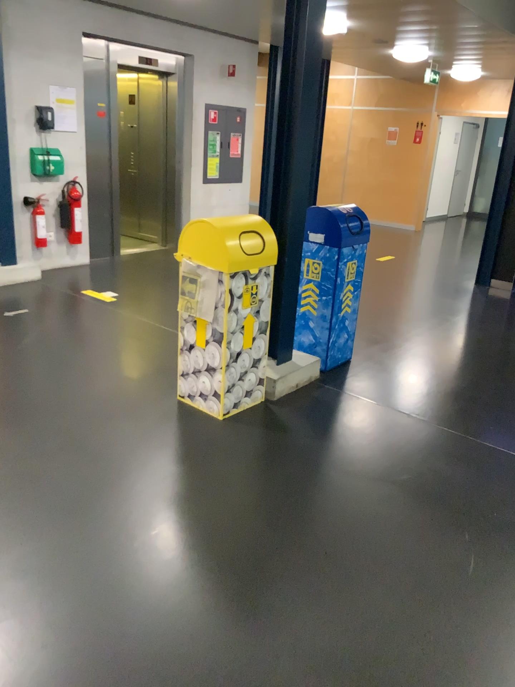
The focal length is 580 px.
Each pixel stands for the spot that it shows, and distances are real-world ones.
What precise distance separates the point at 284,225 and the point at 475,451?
162cm

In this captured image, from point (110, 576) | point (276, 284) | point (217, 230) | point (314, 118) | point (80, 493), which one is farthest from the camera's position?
point (276, 284)

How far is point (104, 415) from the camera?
3.07 m

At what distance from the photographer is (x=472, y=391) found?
145 inches

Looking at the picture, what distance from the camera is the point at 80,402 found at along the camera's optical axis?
3.19m

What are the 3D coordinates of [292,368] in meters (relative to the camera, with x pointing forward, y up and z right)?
(3.71, -0.20, 0.23)

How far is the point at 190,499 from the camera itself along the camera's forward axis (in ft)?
8.00

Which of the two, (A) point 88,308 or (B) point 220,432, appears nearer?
(B) point 220,432

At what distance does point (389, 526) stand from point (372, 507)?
0.13m

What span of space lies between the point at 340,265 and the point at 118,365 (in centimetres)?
157

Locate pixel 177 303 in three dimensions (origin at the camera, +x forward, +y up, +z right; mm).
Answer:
(3188, 181, -440)

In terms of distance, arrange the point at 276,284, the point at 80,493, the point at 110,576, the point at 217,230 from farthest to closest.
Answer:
the point at 276,284
the point at 217,230
the point at 80,493
the point at 110,576

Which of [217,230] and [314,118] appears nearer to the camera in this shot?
[217,230]

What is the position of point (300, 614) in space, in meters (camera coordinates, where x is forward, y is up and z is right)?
(1.88, -0.91, 0.14)

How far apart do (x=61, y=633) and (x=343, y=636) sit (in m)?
0.87

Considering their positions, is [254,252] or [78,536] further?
[254,252]

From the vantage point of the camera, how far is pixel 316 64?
3.05 meters

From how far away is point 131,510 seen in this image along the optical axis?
2.34 meters

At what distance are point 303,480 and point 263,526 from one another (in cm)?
38

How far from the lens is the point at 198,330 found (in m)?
3.06

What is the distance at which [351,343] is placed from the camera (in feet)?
13.6

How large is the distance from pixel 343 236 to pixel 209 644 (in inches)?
101

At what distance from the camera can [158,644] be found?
1741 millimetres
